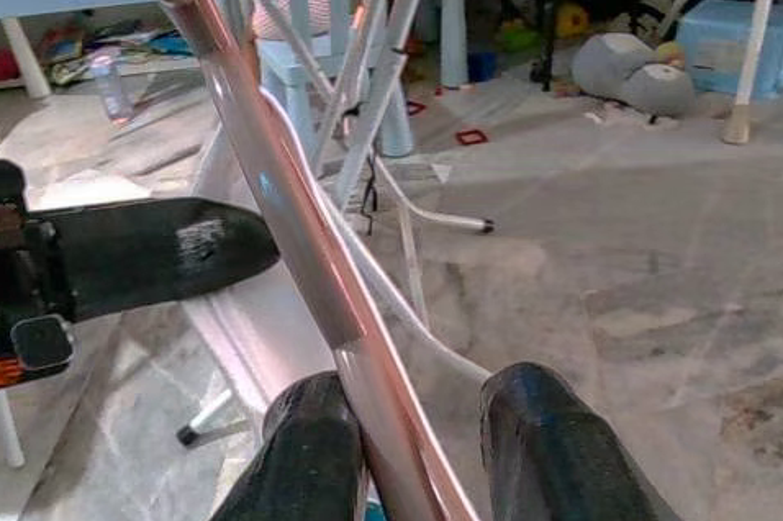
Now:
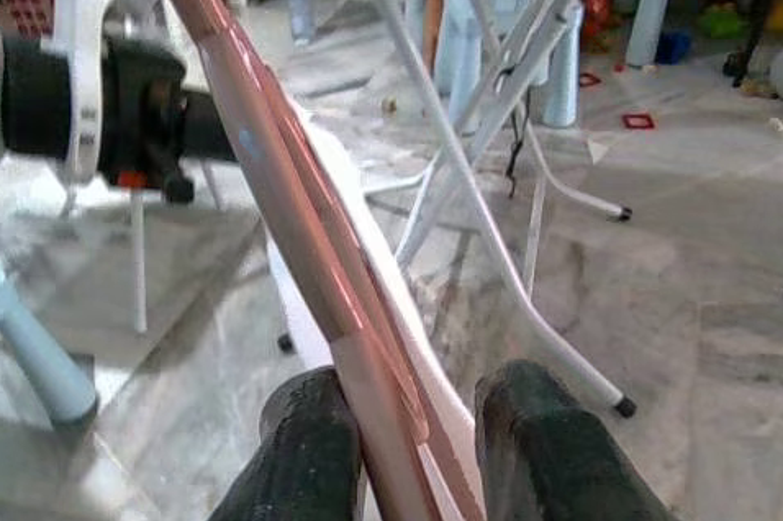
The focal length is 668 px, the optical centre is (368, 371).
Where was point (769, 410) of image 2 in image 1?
[673, 380]
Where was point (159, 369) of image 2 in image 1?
[50, 502]
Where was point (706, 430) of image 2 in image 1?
[626, 414]
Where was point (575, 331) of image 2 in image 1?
[476, 350]
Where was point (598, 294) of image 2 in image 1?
[486, 308]
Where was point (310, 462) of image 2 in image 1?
on the gripper
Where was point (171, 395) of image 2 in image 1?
out of view
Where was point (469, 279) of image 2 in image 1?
hidden
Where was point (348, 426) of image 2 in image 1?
on the gripper
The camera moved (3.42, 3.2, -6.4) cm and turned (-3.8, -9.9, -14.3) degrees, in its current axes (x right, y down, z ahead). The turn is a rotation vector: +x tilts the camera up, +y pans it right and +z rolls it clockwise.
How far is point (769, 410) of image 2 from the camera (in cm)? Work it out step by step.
In image 1: (673, 380)
Lens distortion: small
With the camera's turn undone = (673, 380) rotated by (3.8, 9.9, 14.3) degrees = (816, 433)
Parallax in x = 816 - 769 = 47 px
Pixels from centre = 816 - 368 = 448 px
Depth = (focal length · move right - pixels from centre · move ahead) / parallax = (668 · 3.42 - 448 · (-6.4)) / 47 = (2284.56 - (-2867.2)) / 47 = 5151.76 / 47 = 109.6 cm
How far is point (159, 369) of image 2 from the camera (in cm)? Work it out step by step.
In image 1: (50, 502)
Lens distortion: small
With the camera's turn undone = (50, 502) rotated by (3.8, 9.9, 14.3) degrees = (168, 387)
Parallax in y = 387 - 369 = 18 px
Pixels from centre = 387 - 371 = 16 px
Depth = (focal length · move down - pixels from centre · move ahead) / parallax = (668 · 3.2 - 16 · (-6.4)) / 18 = (2137.6 - (-102.4)) / 18 = 2240 / 18 = 124.4 cm
